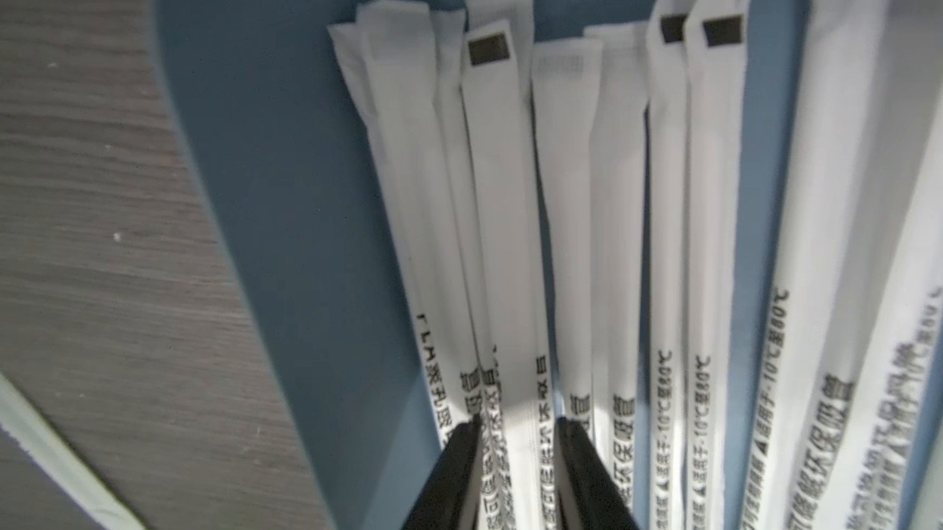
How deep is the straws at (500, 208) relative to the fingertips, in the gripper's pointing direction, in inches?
0.5 inches
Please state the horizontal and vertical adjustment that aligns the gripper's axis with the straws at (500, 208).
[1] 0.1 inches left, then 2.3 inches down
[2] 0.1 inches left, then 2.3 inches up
2
